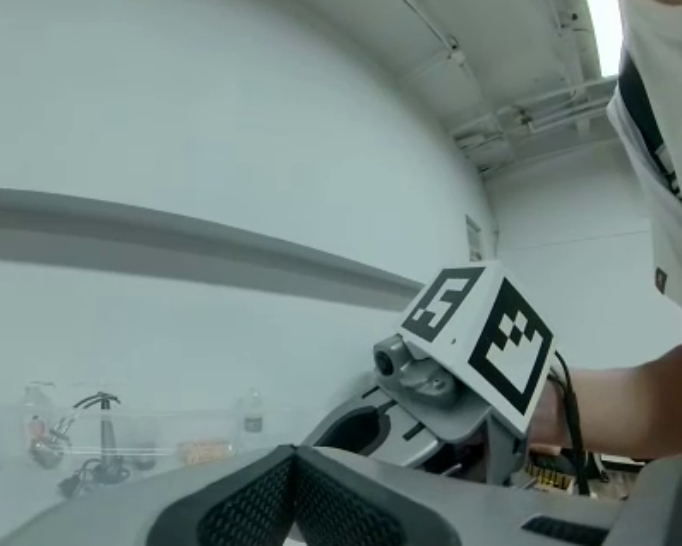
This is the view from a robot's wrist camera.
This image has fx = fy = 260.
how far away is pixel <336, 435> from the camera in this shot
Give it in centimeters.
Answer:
17.0
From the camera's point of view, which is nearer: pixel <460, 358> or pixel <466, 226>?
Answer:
pixel <460, 358>
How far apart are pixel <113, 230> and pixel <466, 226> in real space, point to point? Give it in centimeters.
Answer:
221.7
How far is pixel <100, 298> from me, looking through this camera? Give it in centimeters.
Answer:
56.2
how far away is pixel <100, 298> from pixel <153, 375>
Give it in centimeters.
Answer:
29.3
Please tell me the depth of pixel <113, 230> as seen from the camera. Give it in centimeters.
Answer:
62.3
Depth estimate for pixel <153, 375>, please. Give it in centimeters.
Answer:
62.2
